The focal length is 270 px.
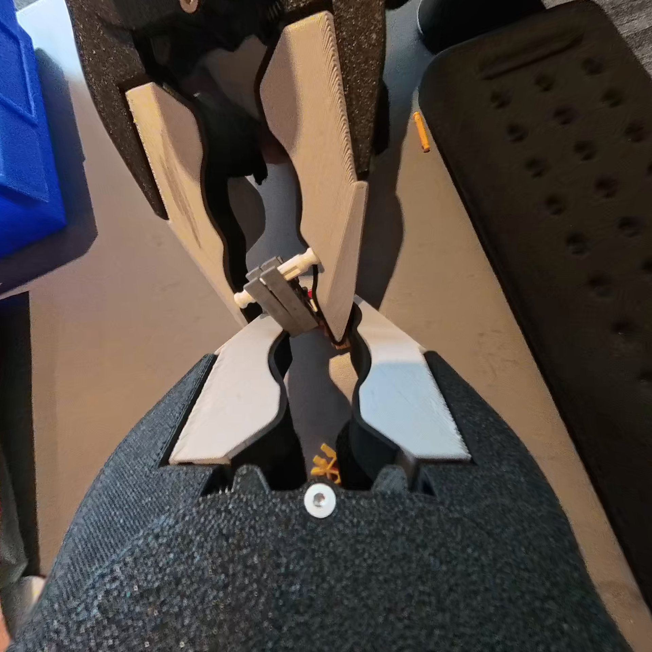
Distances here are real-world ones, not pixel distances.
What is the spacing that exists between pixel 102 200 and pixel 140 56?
0.157m

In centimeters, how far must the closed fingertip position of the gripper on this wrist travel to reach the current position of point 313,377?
4.6

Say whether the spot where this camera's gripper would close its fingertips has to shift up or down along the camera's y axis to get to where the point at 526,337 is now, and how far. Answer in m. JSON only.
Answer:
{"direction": "down", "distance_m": 0.021}

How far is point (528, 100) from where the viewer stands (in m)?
0.141

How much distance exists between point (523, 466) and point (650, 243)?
137 mm

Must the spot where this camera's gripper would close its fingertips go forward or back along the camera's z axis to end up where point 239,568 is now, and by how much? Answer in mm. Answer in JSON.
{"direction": "back", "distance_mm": 109}

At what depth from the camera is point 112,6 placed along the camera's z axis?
0.256ft

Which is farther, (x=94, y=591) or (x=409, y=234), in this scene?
(x=409, y=234)

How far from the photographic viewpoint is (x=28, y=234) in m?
0.194

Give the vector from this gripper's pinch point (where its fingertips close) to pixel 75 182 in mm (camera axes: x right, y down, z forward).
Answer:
(-189, -93, 55)

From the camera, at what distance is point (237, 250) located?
0.375ft

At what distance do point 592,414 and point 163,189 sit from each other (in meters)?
0.202

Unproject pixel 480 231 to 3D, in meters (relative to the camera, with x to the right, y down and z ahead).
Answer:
(0.084, -0.052, 0.149)

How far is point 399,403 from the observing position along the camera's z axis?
75 mm

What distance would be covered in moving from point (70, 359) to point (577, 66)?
0.343m

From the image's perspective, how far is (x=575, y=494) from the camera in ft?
0.429

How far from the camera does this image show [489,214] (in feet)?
0.468

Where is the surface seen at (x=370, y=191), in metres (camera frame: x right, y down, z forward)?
(0.028, -0.083, 0.169)

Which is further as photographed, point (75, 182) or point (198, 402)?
point (75, 182)

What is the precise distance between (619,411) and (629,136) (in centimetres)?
13.0

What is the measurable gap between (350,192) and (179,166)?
0.062m

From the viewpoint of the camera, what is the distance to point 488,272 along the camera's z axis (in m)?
0.151

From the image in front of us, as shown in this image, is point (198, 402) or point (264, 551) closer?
point (264, 551)

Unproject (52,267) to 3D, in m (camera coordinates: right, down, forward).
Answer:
(-0.200, -0.043, 0.200)

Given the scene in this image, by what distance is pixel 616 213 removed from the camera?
0.126 m

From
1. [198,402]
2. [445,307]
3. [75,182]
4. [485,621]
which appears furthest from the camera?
[75,182]

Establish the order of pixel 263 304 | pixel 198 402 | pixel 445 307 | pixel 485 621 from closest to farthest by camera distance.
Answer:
pixel 485 621 → pixel 198 402 → pixel 263 304 → pixel 445 307
